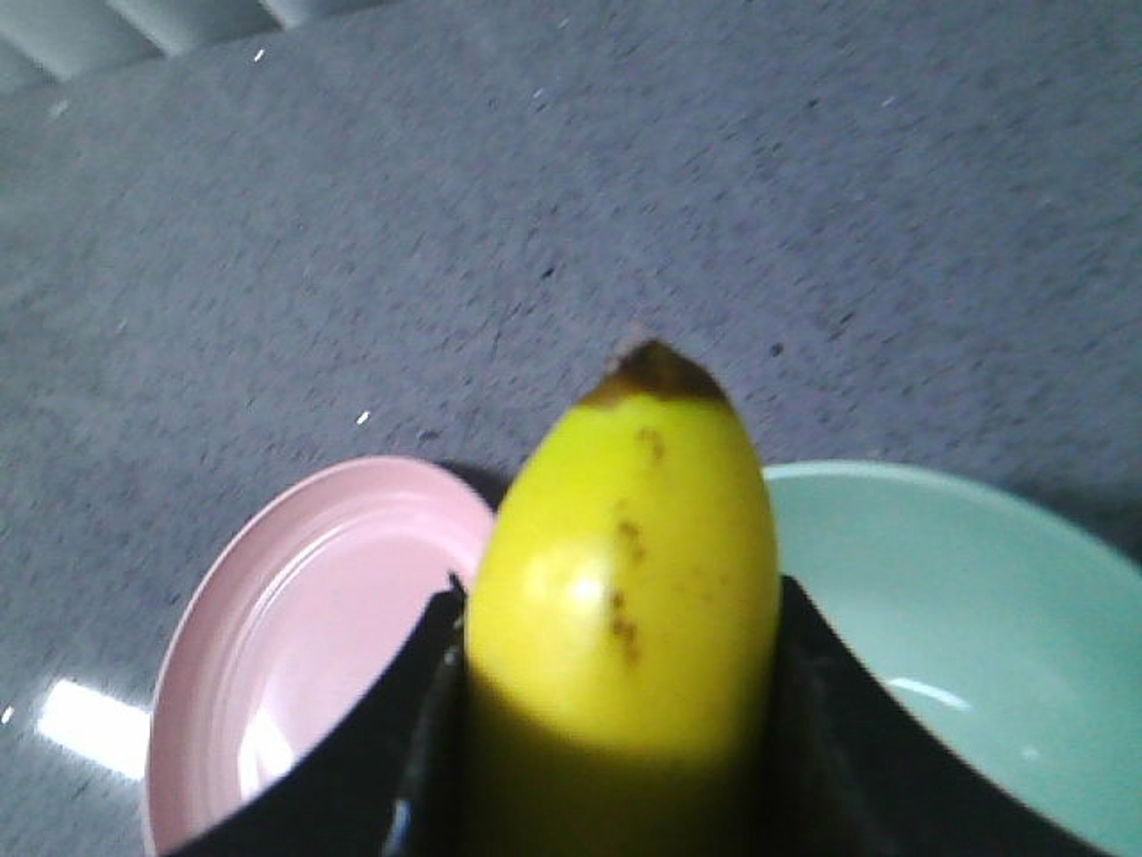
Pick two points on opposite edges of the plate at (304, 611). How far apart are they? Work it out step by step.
Real size ≈ 19.0 cm
Opposite edges: (145, 782), (437, 466)
Apparent size = sqrt((437 - 145)^2 + (782 - 466)^2) = 430 px
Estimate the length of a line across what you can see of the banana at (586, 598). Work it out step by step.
Real size ≈ 3.3 cm
Opposite edges: (472, 597), (779, 602)
Apparent size = sqrt((779 - 472)^2 + (602 - 597)^2) = 307 px
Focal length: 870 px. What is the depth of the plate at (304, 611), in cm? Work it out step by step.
Depth = focal length * real size / apparent size = 870 * 19.0 / 430 = 38.4 cm
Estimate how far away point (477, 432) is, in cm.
41.2
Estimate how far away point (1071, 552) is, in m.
0.19
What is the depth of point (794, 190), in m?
0.39
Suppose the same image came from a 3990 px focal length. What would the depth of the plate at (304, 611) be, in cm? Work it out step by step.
Depth = focal length * real size / apparent size = 3990 * 19.0 / 430 = 176.3 cm
